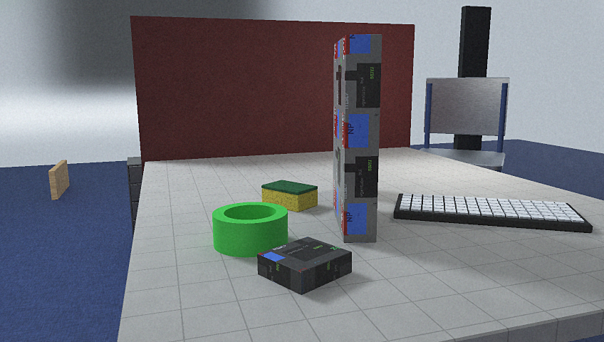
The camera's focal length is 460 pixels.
Camera distance of the box at (356,135), in meters? Number only.
0.639

3 metres — is the spot at pixel (215,104) closer than that to the camera?
Yes.

From this vantage point, how far off is the keyboard at (491,212), in meters? Number only.
0.757

